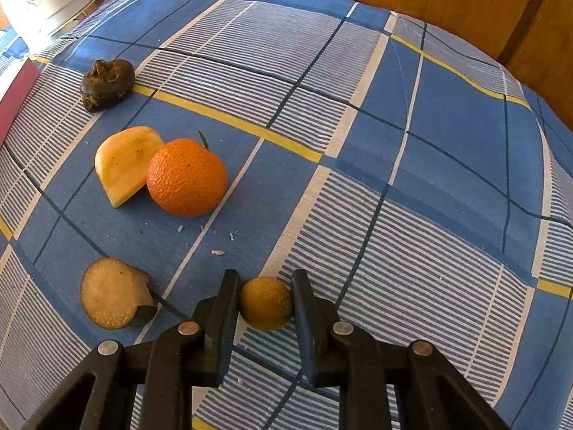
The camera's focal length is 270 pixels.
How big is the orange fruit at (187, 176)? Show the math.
Physical size: about 3.4 cm
Opposite edges: (165, 210), (206, 149)
Apparent size = sqrt((206 - 165)^2 + (210 - 149)^2) = 73 px
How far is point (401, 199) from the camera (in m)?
0.13
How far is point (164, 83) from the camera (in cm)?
17.7
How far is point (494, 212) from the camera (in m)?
0.13
